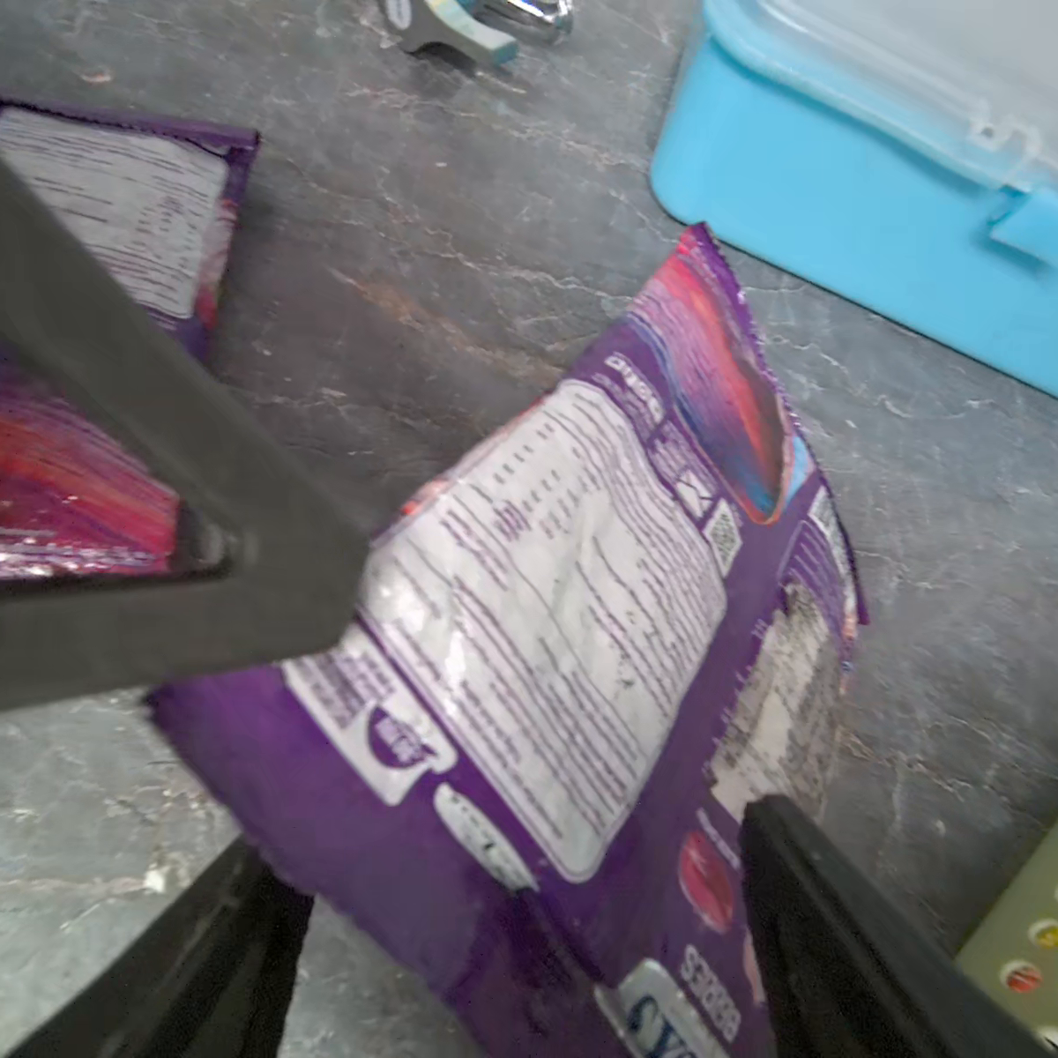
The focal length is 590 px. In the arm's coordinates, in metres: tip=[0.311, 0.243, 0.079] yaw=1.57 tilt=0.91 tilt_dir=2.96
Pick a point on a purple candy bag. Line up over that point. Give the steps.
Purple candy bag: at (497, 773)
Where the gripper would land: (531, 850)
Offset right in the image ~ -0.009 m
Offset up in the image ~ 0.010 m
Image right, in the arm's axes = (cos(yaw), sin(yaw)) = (cos(1.57), sin(1.57)) = (0.001, 1.000)
Image up, in the arm's axes = (-sin(yaw), cos(yaw)) = (-1.000, 0.001)
Move = offset right * image right + offset up * image up = -0.009 * (0.001, 1.000) + 0.010 * (-1.000, 0.001) = (-0.010, -0.009) m
Goal = tip + move = (0.311, 0.243) + (-0.010, -0.009) = (0.301, 0.234) m
Distance to move = sqrt((-0.010)**2 + (-0.009)**2) = 0.013 m
Lined up already (within 0.02 m)? 0.013 < 0.02, so yes
